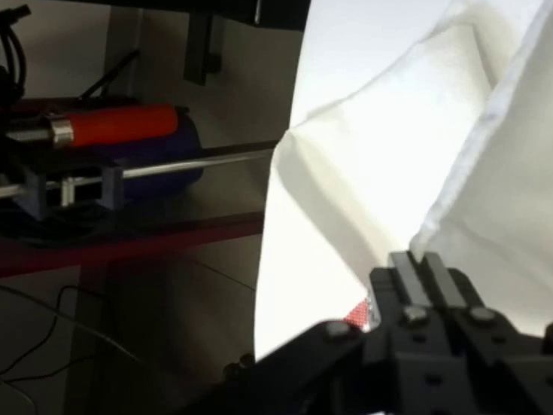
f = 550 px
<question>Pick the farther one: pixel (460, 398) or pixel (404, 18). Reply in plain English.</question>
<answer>Pixel (404, 18) lies farther out.</answer>
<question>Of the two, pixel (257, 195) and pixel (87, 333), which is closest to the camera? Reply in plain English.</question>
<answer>It's pixel (257, 195).</answer>
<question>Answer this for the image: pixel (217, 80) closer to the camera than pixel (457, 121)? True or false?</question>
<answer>False</answer>
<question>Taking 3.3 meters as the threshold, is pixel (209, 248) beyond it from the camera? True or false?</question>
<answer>False</answer>
